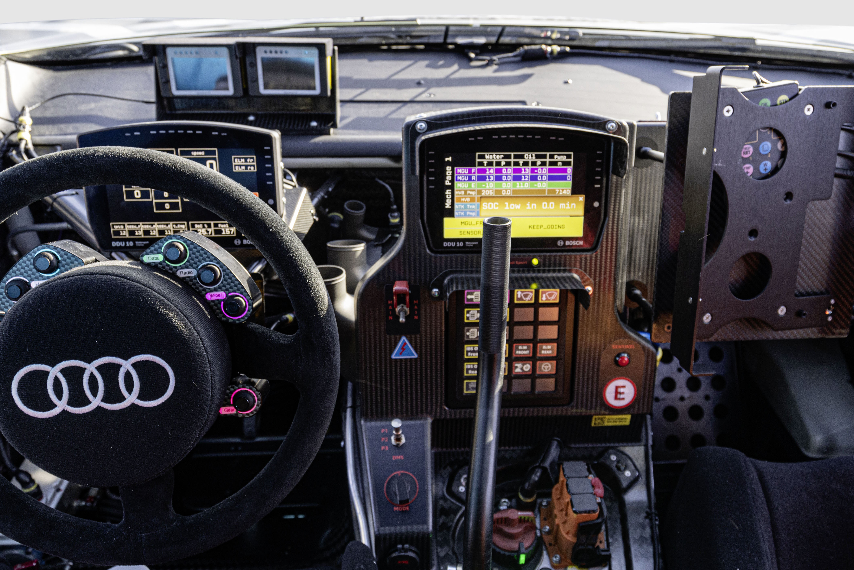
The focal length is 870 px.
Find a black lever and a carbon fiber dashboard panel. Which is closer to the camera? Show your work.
Black lever: pixel (486, 426), depth ≈ 80.0 cm
Carbon fiber dashboard panel: pixel (434, 271), depth ≈ 90.5 cm
Compare the depths: 80.0 < 90.5
Closer to the camera: black lever
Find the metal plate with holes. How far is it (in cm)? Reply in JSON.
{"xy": [763, 211], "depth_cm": 87.6}
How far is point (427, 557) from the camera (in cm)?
97.0
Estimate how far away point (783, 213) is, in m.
0.881
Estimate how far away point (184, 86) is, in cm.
101.2
